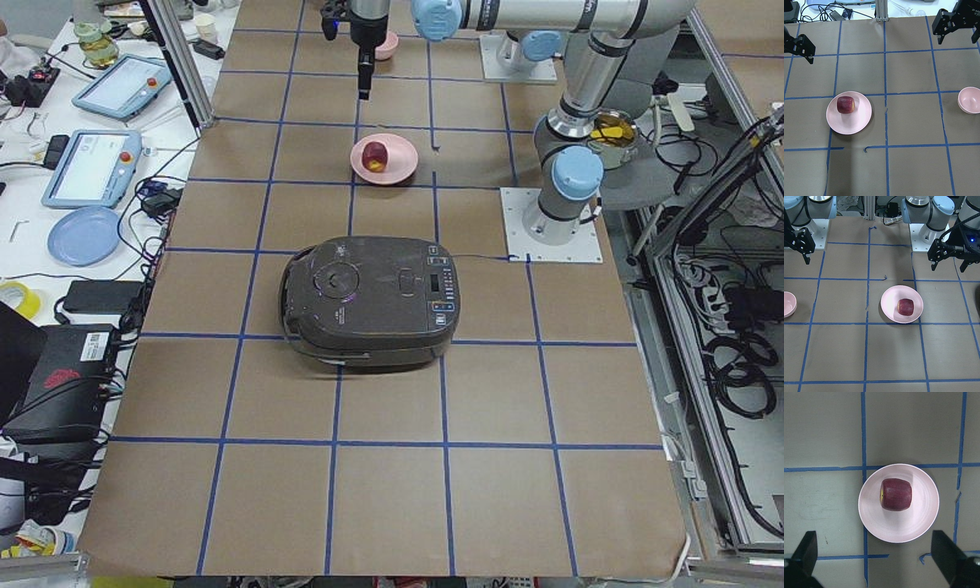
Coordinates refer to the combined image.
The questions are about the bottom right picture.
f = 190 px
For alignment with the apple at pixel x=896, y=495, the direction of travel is right.
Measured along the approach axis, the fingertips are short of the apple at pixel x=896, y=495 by 10 inches.
